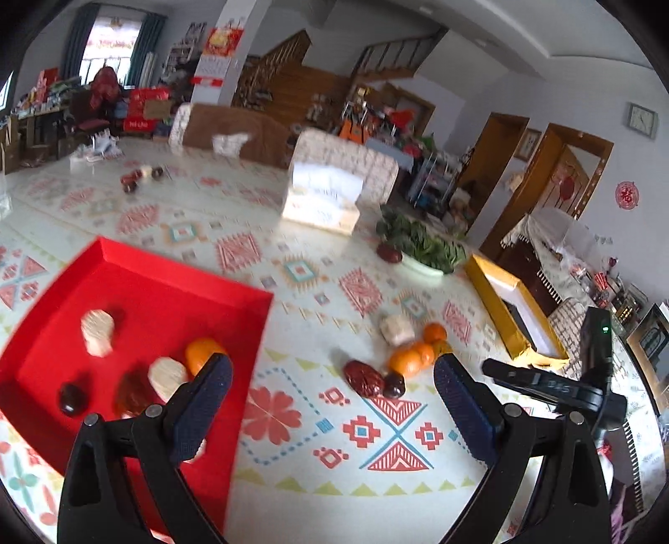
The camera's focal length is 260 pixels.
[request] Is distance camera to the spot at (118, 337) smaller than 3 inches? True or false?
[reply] false
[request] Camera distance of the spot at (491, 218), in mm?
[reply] 2633 millimetres
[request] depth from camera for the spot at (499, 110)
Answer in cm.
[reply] 267.4 centimetres
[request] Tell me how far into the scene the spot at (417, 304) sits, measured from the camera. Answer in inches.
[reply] 15.8 inches
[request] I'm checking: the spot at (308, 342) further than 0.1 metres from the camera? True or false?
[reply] true
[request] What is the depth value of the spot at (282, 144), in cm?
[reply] 84.5 centimetres
